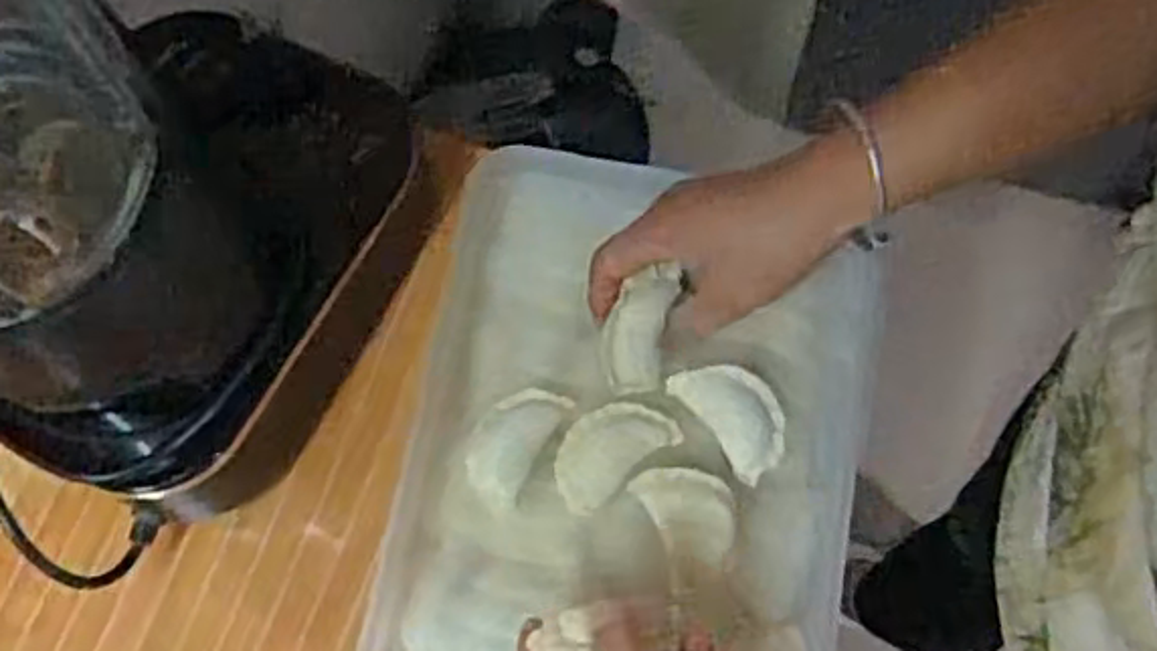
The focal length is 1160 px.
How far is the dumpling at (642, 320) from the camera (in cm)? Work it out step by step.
Endpoints: (652, 264), (622, 394)
True size ≈ 6.7 cm
Size in the image = √((652 − 622)² + (394 − 264)²) = 133 px
Depth = focal length × true size ÷ size in the image = 1160 × 6.7 ÷ 133 = 58.4 cm
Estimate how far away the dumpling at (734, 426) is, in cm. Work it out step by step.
Endpoints: (667, 377), (756, 485)
True size ≈ 7.1 cm
Size in the image = √((756 − 667)² + (485 − 377)²) = 140 px
Depth = focal length × true size ÷ size in the image = 1160 × 7.1 ÷ 140 = 58.8 cm
